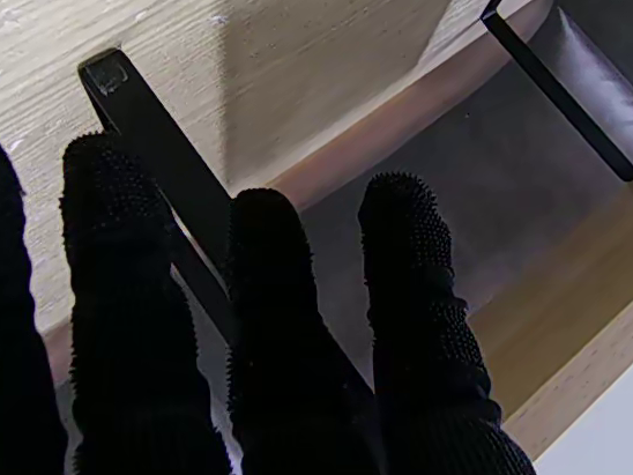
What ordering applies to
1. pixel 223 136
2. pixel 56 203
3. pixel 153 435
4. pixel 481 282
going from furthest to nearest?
pixel 481 282 > pixel 223 136 > pixel 56 203 > pixel 153 435

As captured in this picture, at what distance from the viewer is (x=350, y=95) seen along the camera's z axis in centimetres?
39.5

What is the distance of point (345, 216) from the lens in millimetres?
454

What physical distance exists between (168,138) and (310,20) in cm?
10.8

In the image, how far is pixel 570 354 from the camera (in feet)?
0.638

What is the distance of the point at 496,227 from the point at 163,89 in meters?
0.304

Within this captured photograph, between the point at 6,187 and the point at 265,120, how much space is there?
0.801 ft

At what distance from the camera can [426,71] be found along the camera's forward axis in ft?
1.519

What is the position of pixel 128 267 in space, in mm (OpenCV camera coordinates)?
(-31, 5, 105)

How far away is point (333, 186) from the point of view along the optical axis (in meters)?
0.458

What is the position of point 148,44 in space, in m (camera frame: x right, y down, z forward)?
(-0.054, -0.062, 0.194)

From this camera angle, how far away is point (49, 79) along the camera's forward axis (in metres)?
0.175

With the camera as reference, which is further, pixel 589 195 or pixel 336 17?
pixel 589 195

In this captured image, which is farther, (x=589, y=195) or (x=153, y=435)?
(x=589, y=195)

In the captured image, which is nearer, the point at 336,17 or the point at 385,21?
the point at 336,17

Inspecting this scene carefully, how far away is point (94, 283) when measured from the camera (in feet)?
0.338

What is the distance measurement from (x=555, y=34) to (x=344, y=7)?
304 mm

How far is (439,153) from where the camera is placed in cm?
47.4

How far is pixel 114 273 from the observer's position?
0.104m

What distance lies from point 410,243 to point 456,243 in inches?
13.48

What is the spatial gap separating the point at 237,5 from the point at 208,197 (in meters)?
0.076

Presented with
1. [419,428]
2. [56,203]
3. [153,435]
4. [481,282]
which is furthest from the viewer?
[481,282]

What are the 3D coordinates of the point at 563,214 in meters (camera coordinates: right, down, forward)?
(0.177, -0.018, 0.471)
